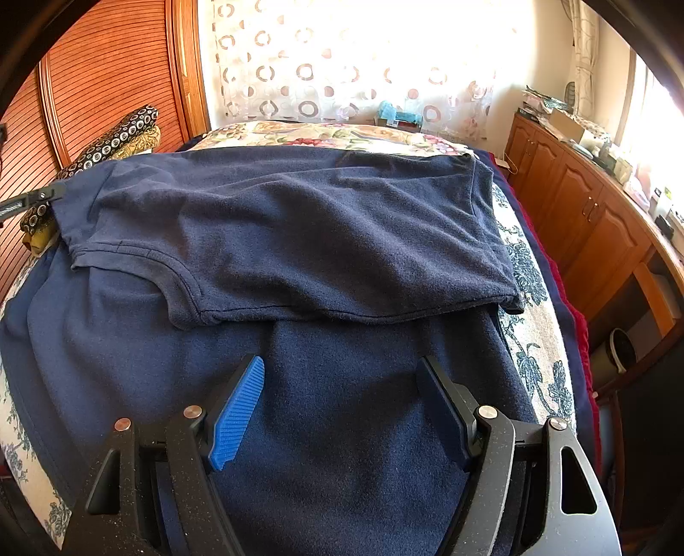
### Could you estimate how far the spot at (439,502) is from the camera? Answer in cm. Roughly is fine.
6 cm

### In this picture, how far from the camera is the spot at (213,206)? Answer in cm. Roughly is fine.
13 cm

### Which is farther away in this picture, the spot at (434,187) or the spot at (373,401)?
The spot at (434,187)

